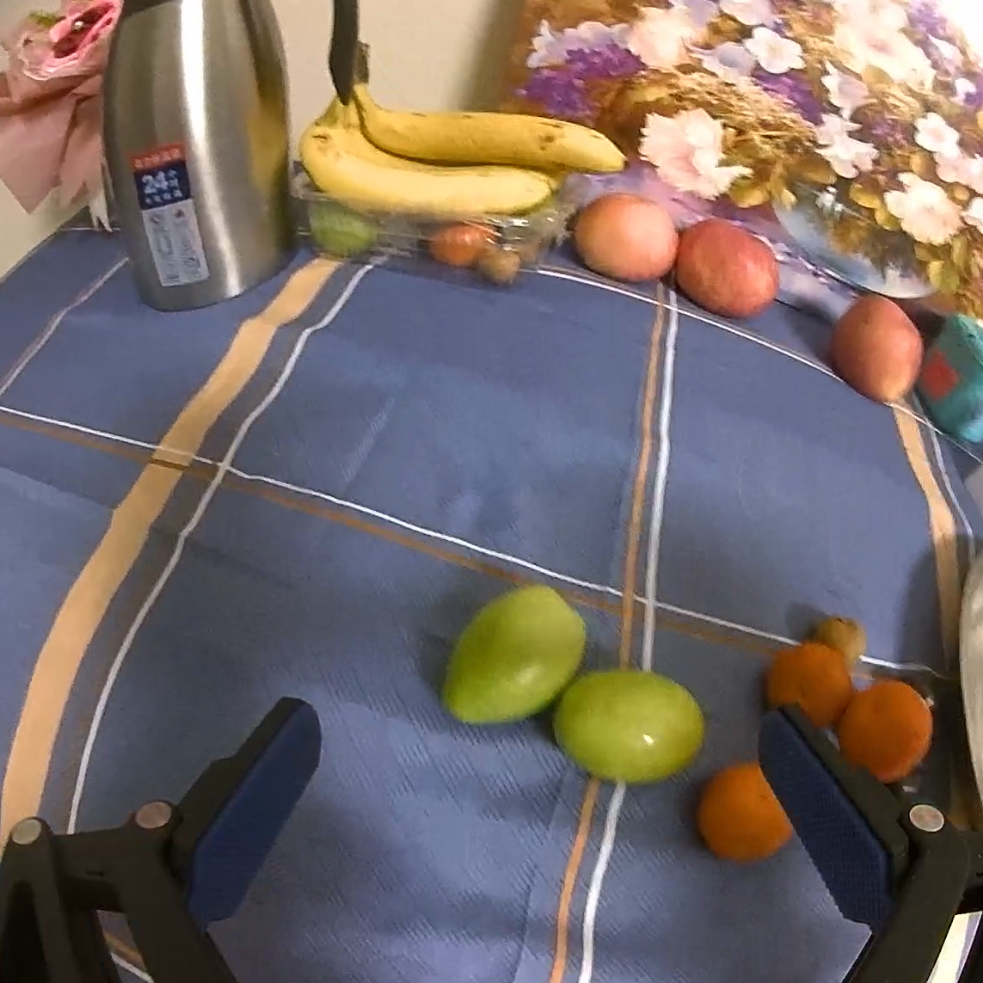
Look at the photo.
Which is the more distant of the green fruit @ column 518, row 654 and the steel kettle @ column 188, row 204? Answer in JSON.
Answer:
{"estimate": "steel kettle"}
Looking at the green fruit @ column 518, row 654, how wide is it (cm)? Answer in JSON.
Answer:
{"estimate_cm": 3.7}
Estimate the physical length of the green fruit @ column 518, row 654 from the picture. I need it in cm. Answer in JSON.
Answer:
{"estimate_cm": 5.3}
